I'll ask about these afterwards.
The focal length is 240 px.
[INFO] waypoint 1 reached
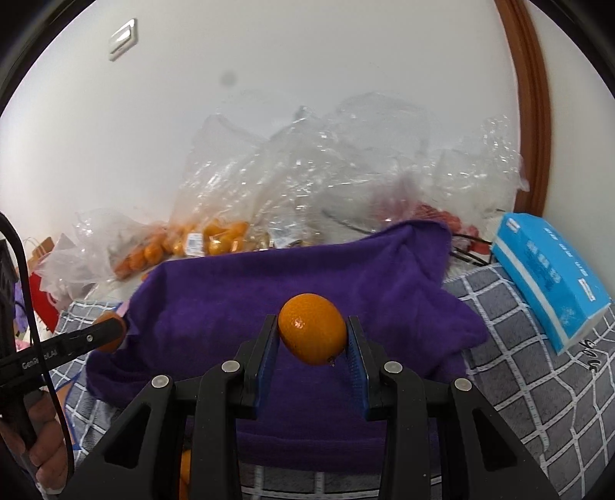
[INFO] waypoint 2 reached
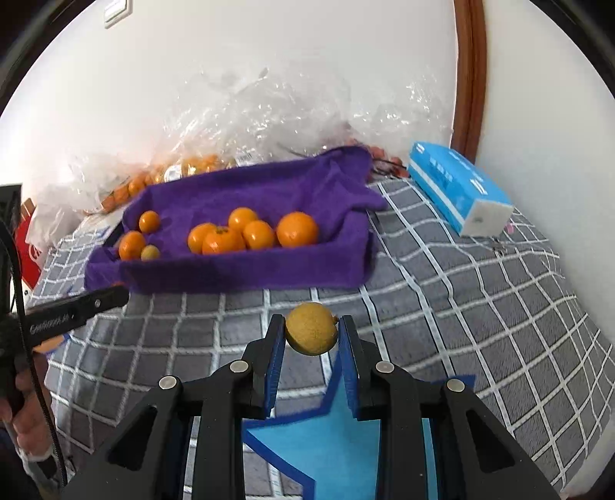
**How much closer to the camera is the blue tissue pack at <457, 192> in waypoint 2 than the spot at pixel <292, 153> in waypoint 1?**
54 mm

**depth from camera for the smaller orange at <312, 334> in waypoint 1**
100 mm

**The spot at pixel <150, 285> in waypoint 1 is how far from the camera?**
260 mm

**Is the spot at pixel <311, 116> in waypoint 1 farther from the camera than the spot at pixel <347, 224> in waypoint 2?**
yes

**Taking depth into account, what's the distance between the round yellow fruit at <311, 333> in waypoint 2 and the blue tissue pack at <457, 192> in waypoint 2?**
232 mm

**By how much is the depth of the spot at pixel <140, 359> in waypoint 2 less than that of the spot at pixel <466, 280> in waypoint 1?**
58 mm

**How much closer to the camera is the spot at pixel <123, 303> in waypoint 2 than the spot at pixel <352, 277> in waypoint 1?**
91 mm

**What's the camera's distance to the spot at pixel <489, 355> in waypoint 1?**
146 mm

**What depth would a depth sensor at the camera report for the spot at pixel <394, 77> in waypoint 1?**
274 mm

